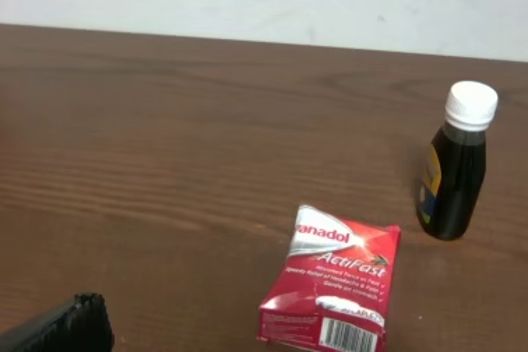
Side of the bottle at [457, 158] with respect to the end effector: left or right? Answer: right
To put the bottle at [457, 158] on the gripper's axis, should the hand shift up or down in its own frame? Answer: down
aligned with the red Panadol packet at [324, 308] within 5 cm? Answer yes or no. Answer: No.
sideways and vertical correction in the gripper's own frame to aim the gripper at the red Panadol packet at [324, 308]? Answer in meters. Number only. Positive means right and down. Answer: 0.01, 0.11
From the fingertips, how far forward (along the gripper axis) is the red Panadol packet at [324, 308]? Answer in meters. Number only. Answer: 0.11
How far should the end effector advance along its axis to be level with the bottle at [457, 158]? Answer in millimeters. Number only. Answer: 186
